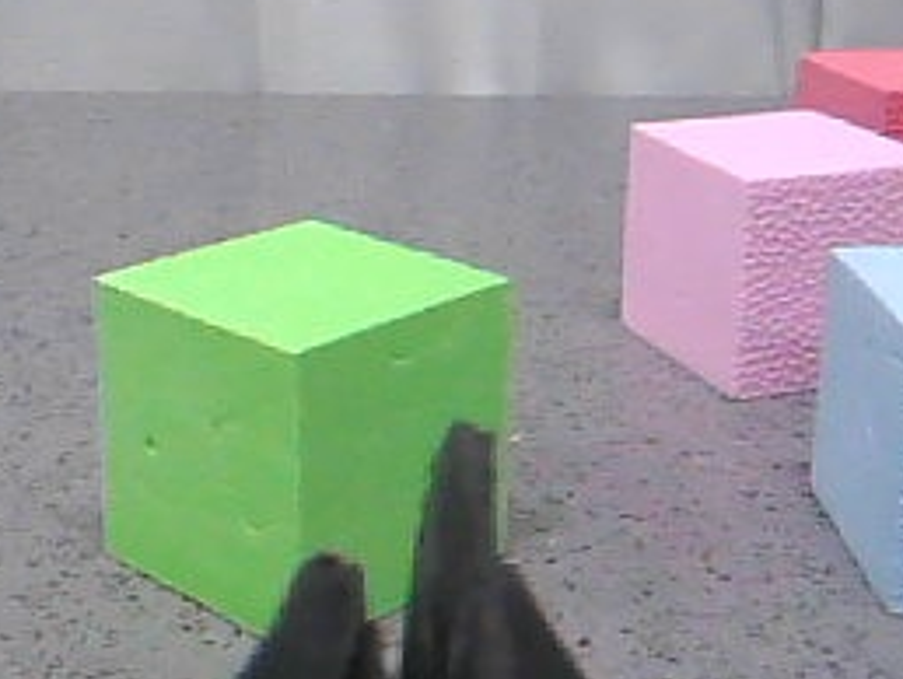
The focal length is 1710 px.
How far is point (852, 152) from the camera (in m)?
0.452
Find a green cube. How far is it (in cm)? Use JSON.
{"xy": [302, 411], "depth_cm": 30.6}
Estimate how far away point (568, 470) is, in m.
0.404
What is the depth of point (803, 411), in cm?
44.0
